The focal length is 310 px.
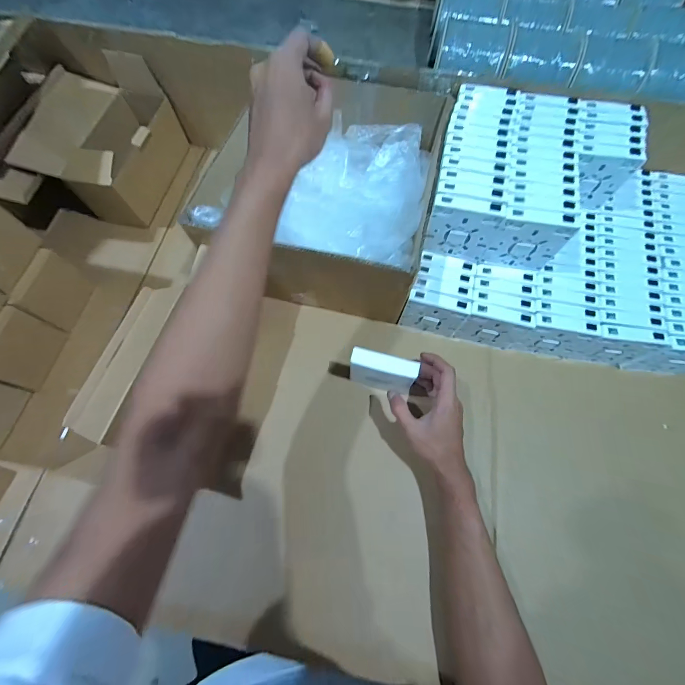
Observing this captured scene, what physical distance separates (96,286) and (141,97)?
0.353 m

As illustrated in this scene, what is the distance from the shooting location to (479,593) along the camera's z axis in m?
0.318

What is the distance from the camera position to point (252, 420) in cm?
44.6

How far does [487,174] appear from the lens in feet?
1.305

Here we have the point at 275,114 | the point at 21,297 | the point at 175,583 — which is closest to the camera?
the point at 275,114

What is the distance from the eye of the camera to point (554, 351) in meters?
0.476

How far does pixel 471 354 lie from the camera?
0.484 m

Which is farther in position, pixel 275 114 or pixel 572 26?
pixel 572 26

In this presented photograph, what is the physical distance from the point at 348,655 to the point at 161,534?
294 millimetres

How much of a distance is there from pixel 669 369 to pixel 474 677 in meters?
0.483

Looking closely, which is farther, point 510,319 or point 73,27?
point 73,27

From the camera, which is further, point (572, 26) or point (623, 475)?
point (572, 26)

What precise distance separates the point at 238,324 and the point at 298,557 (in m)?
0.312

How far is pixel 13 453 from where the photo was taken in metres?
0.433

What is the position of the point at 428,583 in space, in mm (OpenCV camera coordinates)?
(103, 289, 377)

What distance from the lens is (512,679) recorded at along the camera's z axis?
294mm

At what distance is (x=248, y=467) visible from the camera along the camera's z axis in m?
0.425

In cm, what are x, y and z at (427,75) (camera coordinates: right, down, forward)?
(12.5, -39.2, 46.0)

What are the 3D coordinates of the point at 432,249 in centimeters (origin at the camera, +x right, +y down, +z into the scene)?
(13.1, -13.6, 45.9)

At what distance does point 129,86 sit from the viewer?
1.809ft

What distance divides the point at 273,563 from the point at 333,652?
0.365 ft

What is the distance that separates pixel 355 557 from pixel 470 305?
35.9 cm

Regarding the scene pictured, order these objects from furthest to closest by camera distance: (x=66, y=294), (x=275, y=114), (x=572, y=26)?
(x=572, y=26) → (x=66, y=294) → (x=275, y=114)
